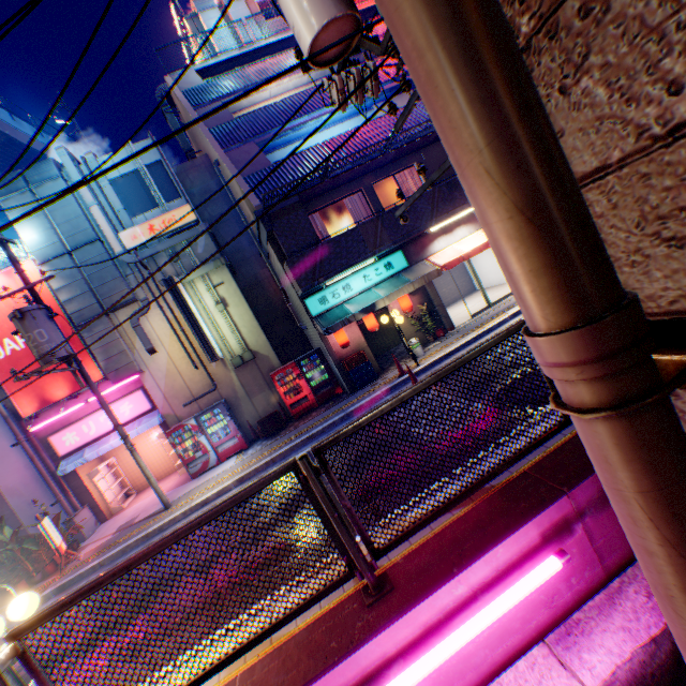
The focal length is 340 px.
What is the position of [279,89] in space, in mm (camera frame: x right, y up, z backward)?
(-3042, 12091, -16359)

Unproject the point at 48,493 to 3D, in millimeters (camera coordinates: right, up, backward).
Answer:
(-10803, -5529, -12594)

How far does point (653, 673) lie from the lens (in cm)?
236

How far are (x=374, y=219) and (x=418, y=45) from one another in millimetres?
12248

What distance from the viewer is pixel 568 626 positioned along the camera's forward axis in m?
2.63

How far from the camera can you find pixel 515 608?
273 cm

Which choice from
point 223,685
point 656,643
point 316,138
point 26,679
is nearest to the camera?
point 656,643

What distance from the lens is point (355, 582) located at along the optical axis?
441cm

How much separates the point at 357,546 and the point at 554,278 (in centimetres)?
273

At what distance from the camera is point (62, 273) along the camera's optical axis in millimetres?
12461

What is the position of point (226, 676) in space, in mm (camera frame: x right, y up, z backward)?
(-1368, -3928, -4035)

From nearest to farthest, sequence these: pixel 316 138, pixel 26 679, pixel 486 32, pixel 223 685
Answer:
pixel 486 32
pixel 223 685
pixel 26 679
pixel 316 138

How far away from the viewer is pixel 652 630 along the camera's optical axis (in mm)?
2371

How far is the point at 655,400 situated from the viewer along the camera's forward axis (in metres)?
0.73

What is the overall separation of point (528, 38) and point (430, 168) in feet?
49.6

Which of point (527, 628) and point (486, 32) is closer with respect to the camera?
point (486, 32)

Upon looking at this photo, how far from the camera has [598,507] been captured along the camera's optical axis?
290cm

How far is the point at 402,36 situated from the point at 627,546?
13.2 feet

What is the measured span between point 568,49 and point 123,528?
15.1m

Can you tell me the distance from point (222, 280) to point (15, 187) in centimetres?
754

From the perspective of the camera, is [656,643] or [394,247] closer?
[656,643]

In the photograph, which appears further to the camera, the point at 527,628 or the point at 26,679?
the point at 26,679

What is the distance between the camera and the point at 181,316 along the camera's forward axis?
540 inches
